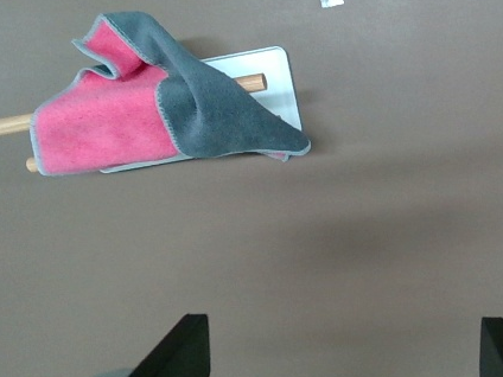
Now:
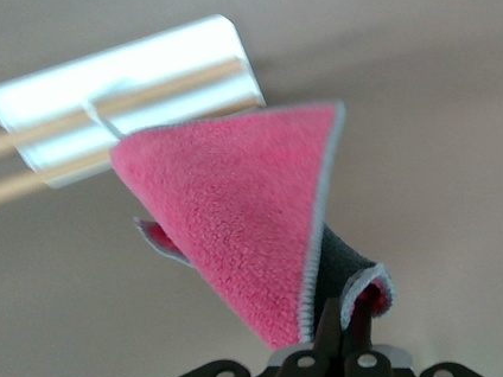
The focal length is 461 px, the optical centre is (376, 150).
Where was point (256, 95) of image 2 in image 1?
[296, 125]
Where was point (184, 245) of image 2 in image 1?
moved
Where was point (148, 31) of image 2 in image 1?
[213, 50]
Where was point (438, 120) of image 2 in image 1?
[480, 189]
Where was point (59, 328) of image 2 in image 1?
[77, 306]
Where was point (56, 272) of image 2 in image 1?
[88, 251]
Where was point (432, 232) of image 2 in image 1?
[455, 313]
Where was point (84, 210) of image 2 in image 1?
[124, 200]
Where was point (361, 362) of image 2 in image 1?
on the gripper
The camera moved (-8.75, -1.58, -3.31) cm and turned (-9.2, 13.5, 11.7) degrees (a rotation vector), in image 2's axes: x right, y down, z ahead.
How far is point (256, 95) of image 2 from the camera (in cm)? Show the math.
Match in image 1: (296, 125)
Lens distortion: small
With the camera's turn undone = (296, 125) rotated by (9.2, -13.5, -11.7) degrees = (163, 75)
Parallax in x = 163 - 256 = -93 px
Pixels from centre = 163 - 376 = -213 px
Depth = (focal length * move right - pixels from centre * move ahead) / parallax = (461 * (-8.75) - (-213) * (-3.31)) / (-93) = (-4033.75 - 705.03) / (-93) = -4738.78 / (-93) = 51.0 cm
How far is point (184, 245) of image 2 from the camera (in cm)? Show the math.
Match in image 1: it moved, so can't triangulate
Depth ≈ 20.7 cm
